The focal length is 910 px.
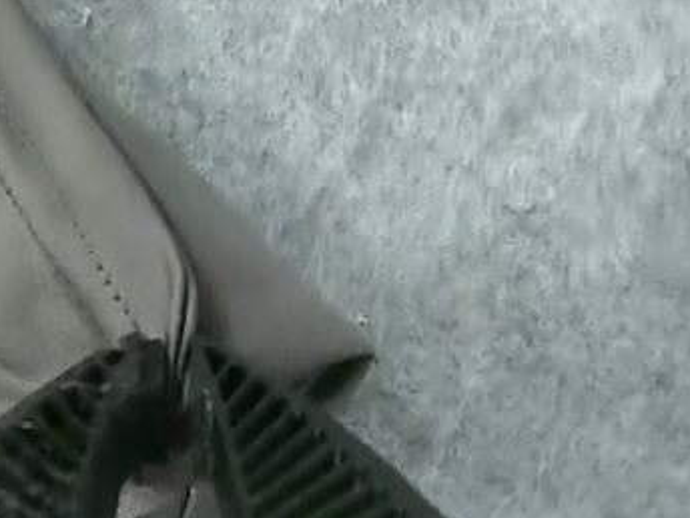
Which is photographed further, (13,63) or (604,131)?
(604,131)

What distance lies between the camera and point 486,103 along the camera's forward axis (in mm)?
170

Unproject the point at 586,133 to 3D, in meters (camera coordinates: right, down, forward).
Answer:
(0.043, -0.023, 0.170)

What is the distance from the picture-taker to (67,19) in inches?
6.70

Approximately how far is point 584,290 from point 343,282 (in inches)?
1.67

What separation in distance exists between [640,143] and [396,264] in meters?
0.048

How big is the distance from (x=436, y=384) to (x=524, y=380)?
0.015 m

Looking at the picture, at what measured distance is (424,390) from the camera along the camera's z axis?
0.550 feet

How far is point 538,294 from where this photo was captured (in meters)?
0.169

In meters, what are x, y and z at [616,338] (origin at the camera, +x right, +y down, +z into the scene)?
(0.047, 0.014, 0.168)

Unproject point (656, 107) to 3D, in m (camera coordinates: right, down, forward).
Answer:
(0.055, -0.027, 0.171)

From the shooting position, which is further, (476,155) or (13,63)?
(476,155)

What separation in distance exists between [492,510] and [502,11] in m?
0.090

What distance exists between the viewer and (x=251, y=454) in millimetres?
108

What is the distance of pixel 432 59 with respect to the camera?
17.0 centimetres

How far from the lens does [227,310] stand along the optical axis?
142 millimetres

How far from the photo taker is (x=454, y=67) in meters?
0.170

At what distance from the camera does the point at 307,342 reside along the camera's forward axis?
14.8 cm

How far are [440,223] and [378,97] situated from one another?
0.085 feet

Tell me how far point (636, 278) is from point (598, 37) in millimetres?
44

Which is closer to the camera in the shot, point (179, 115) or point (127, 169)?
point (127, 169)
